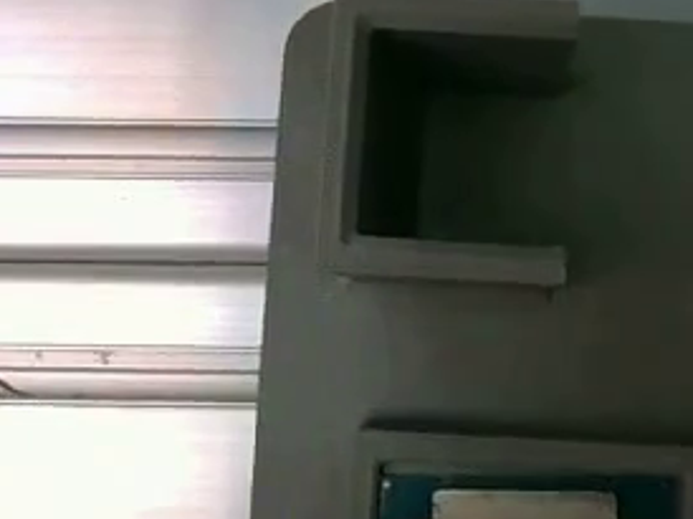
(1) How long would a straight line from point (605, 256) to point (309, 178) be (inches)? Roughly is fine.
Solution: roughly 2 inches
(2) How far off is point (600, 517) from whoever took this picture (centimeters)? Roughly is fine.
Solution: The depth is 15 centimeters.
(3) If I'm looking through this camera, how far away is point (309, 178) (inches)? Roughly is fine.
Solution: It's roughly 7 inches from the lens.
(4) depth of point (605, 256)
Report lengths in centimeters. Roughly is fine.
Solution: Maybe 17 centimeters.
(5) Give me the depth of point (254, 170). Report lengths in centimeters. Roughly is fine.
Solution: About 18 centimeters from the camera.
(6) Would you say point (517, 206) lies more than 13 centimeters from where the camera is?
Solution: yep
